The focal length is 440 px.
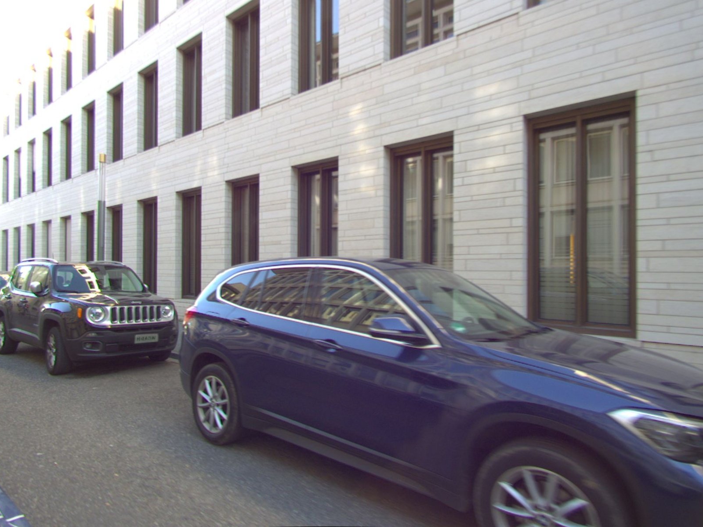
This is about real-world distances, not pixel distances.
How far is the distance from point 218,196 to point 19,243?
18803mm

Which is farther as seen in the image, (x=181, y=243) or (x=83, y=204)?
(x=83, y=204)

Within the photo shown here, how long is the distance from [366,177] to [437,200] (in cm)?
137

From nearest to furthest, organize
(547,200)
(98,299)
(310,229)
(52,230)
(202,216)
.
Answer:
(98,299) < (547,200) < (310,229) < (202,216) < (52,230)

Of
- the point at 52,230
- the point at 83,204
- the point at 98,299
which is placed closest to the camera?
the point at 98,299

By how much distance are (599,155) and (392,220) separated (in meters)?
3.27

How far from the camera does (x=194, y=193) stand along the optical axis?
39.4 ft

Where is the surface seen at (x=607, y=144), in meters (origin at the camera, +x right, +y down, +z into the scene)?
(3.58, -1.62, 6.34)

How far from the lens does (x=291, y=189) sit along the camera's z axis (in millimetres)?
9372

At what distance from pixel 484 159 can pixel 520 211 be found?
3.16 feet

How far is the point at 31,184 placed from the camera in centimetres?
2137

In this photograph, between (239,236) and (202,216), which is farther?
(202,216)

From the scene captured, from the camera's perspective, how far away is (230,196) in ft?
35.8

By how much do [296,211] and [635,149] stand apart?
6018 millimetres

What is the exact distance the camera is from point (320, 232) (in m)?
9.61

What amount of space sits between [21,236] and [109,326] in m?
20.9

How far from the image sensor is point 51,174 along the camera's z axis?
61.8ft

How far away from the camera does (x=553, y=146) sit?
22.1 ft

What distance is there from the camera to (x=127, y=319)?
20.3 ft

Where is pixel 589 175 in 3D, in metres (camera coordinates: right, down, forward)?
(3.25, -1.17, 6.19)

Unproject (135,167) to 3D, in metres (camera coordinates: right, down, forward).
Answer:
(-6.99, -3.04, 13.83)

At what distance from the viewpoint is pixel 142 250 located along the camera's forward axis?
547 inches
